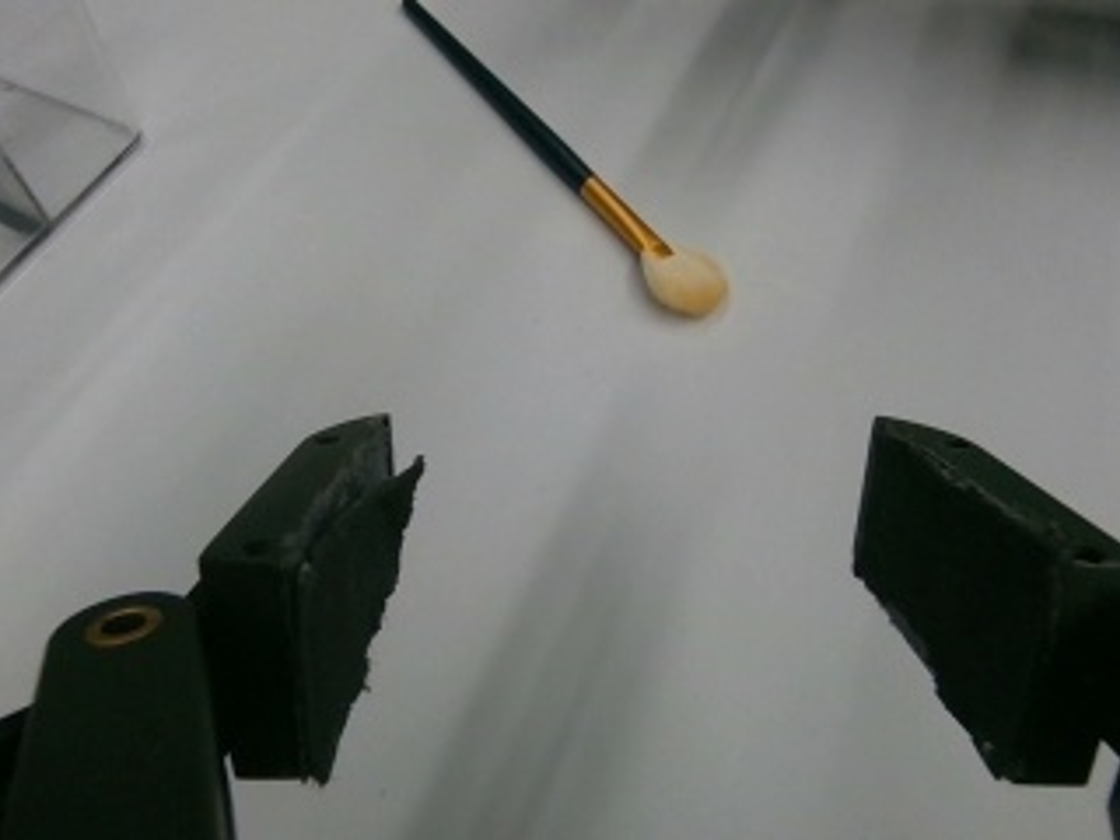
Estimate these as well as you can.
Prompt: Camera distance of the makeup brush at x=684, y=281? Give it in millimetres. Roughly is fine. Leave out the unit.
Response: 213

